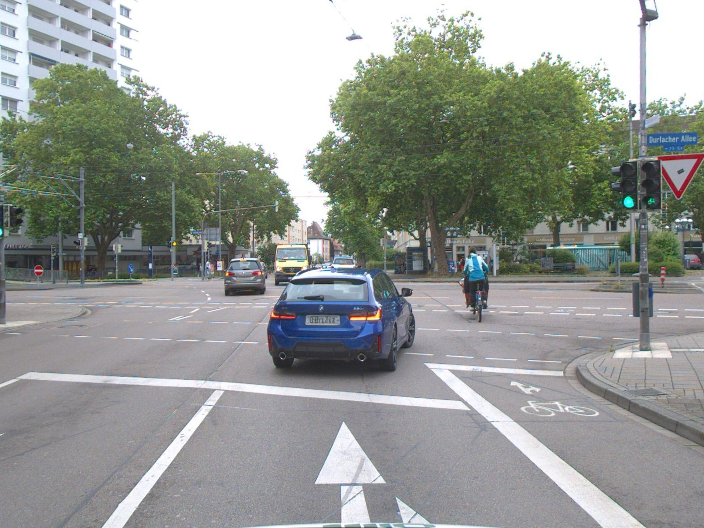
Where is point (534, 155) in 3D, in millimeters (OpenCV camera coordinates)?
(13383, -7605, 52216)

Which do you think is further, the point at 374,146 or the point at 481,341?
the point at 374,146

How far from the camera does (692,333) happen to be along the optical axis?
15.1 meters

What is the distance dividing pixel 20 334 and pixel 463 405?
1232 cm

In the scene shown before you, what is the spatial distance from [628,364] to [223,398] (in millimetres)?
5927

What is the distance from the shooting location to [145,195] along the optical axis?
7144 centimetres

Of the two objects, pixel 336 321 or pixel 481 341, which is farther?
pixel 481 341

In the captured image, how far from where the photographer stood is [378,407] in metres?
7.67

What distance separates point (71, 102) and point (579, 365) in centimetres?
7227

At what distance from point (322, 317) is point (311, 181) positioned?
51272 mm

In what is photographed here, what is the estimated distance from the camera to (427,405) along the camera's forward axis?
25.6 ft

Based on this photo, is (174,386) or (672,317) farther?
(672,317)

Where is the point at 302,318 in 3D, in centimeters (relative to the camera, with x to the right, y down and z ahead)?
(-67, 70, 957)

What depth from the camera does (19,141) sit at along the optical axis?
72.6 meters

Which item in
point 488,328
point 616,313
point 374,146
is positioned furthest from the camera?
point 374,146

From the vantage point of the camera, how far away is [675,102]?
7930 cm

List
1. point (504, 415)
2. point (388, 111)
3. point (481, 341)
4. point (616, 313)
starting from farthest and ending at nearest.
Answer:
point (388, 111), point (616, 313), point (481, 341), point (504, 415)

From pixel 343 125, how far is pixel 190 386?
4991cm

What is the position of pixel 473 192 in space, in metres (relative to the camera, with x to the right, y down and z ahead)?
(10.06, -5.66, 59.11)

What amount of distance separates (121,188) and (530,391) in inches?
2799

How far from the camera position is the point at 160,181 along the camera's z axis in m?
71.2

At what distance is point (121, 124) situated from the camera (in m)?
70.3

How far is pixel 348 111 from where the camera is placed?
5372 cm
